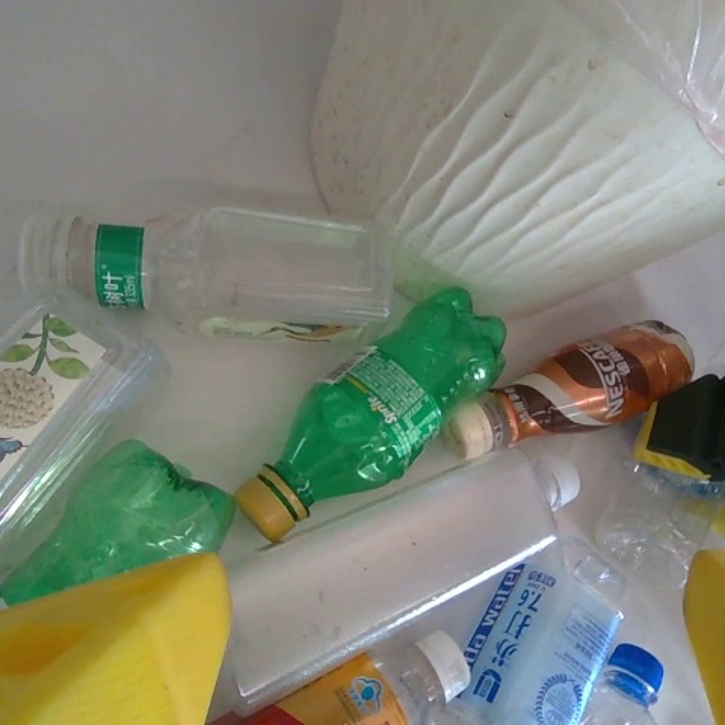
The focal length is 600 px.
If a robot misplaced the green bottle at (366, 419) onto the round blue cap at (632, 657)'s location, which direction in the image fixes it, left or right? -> Left
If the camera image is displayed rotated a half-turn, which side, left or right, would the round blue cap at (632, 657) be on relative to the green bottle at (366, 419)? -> Left
